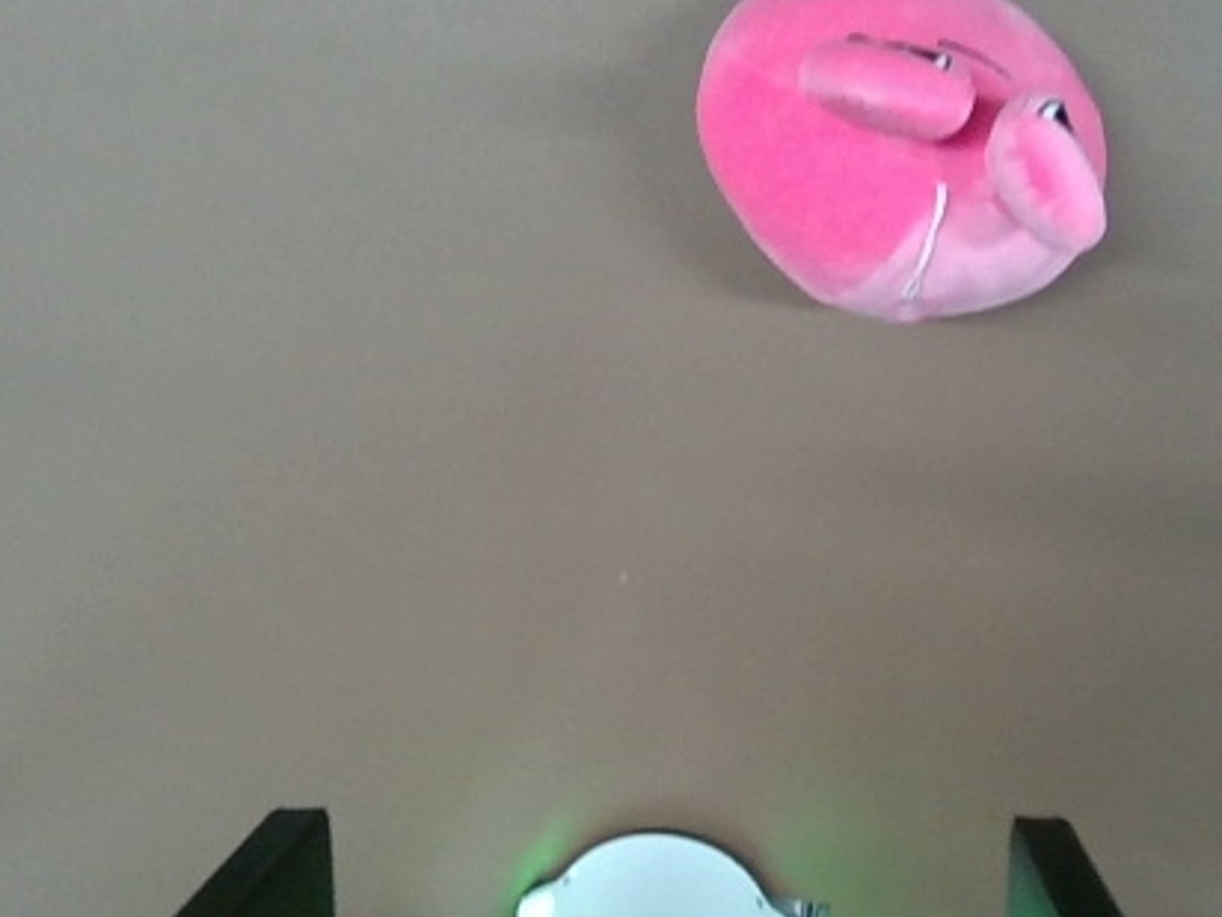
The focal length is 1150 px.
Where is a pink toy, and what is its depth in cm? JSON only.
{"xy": [903, 137], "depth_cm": 43.9}
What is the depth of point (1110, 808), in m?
0.701
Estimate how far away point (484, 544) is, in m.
0.666
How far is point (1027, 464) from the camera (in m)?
0.636
